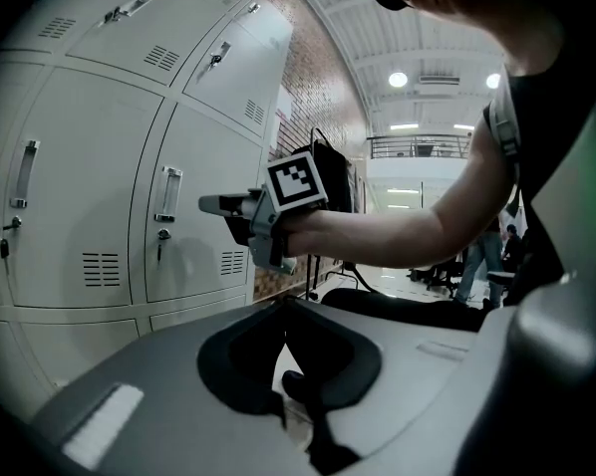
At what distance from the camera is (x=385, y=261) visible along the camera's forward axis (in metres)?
0.188

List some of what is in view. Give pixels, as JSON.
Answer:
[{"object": "brick wall", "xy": [306, 97]}]

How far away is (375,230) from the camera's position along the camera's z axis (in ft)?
0.594

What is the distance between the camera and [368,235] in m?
0.182

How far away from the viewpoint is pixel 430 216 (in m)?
0.163

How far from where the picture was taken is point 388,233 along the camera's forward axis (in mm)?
178

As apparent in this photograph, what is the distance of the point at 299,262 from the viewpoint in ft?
5.068
